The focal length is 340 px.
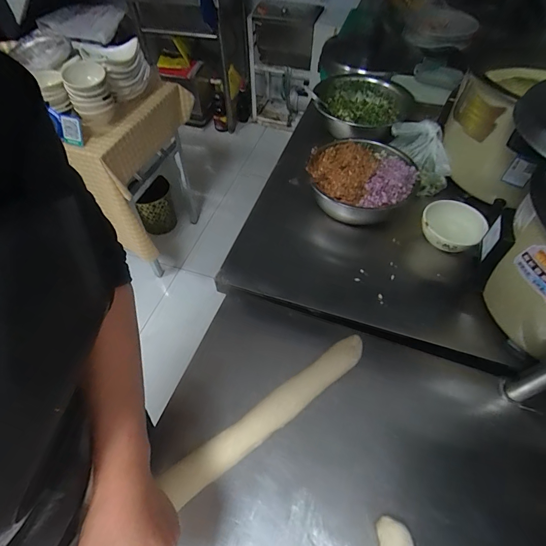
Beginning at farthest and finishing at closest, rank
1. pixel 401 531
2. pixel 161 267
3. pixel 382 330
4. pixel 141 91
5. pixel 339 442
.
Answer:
pixel 161 267 > pixel 141 91 > pixel 382 330 > pixel 339 442 > pixel 401 531

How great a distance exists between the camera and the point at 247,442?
0.475 meters

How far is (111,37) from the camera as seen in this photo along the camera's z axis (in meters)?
2.091

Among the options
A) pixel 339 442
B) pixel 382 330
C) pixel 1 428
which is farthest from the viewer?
pixel 382 330

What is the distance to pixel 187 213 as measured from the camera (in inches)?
72.37

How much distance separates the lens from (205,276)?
162.9 cm

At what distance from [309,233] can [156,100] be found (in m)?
0.865

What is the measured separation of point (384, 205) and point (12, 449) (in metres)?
0.673

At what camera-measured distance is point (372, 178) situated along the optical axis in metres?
0.721

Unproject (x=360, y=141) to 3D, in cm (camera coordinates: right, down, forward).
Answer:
(21.9, -32.9, 84.4)

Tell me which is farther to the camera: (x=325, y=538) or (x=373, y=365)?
(x=373, y=365)

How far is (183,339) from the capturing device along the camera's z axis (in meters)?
1.659

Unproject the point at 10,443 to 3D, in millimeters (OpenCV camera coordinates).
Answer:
(-166, 108, 214)

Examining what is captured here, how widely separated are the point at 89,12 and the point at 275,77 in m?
1.179

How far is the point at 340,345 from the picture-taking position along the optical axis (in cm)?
54.8

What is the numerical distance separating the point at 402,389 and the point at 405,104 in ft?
2.749

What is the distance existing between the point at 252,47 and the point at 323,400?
2.391 m

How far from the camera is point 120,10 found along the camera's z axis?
6.399 ft

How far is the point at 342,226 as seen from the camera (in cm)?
79.5

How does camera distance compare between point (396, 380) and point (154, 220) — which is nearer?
point (396, 380)

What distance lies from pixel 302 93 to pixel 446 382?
6.596ft

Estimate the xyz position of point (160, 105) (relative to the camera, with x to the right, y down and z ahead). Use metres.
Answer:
(-0.427, -0.633, 1.279)
